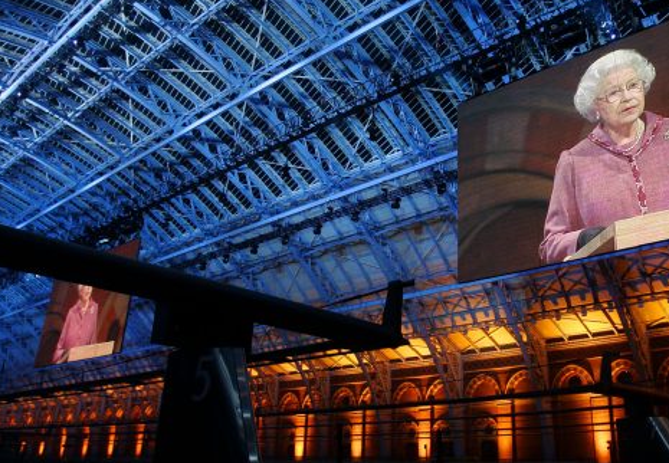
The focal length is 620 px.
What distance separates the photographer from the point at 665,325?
2209cm

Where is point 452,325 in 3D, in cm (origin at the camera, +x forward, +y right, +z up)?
(2641, 514, -409)

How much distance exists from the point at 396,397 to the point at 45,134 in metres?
19.8

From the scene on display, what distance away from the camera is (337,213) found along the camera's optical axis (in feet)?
82.9

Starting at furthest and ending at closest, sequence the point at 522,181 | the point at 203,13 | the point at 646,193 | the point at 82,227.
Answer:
the point at 82,227
the point at 203,13
the point at 522,181
the point at 646,193

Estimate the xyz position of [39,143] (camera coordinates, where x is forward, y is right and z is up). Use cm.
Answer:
(2920, -1319, 400)

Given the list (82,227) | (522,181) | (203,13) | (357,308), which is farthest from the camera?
(82,227)

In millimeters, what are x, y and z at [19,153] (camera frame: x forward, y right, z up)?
(30327, -14580, 3670)

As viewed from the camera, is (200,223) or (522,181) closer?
(522,181)

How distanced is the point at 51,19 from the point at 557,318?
21.8m

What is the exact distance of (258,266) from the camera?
105 feet

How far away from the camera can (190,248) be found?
30.9 m

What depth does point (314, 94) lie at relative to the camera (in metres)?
22.7

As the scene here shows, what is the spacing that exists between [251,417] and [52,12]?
2287 cm

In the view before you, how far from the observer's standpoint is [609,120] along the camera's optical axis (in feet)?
44.3

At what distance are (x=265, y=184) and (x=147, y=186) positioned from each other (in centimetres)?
695

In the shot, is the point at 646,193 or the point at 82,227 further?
the point at 82,227

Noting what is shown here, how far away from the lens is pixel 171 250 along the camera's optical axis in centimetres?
3268

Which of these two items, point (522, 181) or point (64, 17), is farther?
point (64, 17)

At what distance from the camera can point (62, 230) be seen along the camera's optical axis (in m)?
35.9

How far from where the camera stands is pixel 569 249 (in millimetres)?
12996

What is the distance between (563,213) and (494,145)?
2.81 metres

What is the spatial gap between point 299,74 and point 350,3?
361 centimetres
